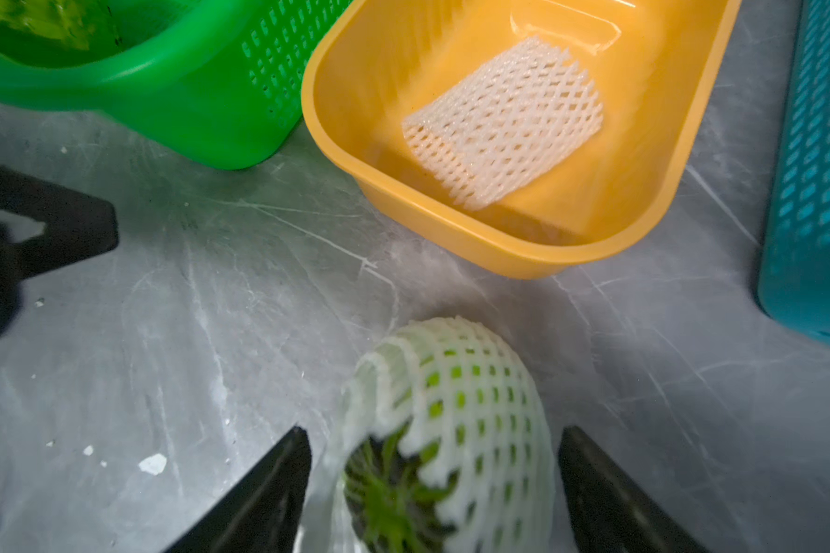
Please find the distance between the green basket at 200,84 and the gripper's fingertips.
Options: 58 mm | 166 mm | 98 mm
166 mm

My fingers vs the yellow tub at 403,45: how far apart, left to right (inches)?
Left by 0.6 in.

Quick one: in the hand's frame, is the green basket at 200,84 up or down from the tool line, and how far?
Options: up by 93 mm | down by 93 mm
up by 93 mm

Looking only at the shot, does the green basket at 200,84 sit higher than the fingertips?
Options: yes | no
yes

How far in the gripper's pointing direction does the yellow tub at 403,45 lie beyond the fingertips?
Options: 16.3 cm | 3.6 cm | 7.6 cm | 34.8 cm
16.3 cm

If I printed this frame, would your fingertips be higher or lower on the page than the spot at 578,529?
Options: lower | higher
higher

